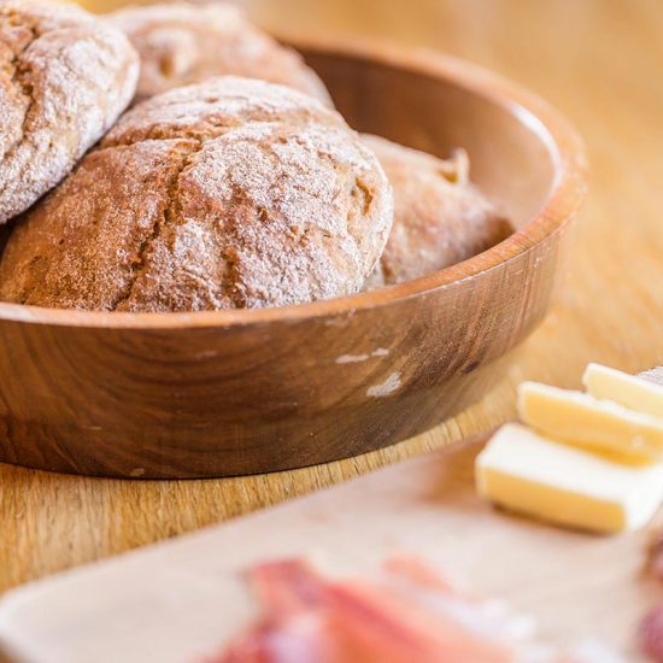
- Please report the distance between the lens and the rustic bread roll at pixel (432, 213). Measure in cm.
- It's 51.2 cm away.
